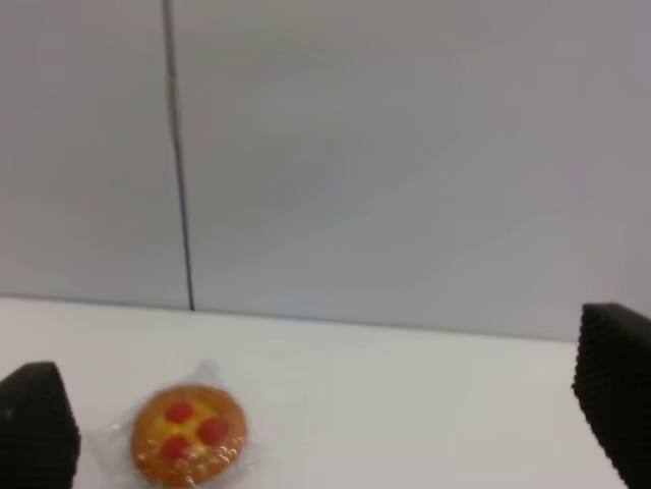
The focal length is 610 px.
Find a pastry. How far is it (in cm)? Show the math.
Location: (188, 437)
Endpoints: (132, 436), (246, 436)
Size in the image = 246 − 132 = 114 px
True size ≈ 7.7 cm
Depth = focal length × true size / size in the image = 610 × 7.7 / 114 = 41.2 cm
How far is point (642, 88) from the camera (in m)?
0.40
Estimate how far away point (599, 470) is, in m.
0.45
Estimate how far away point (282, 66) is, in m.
0.41
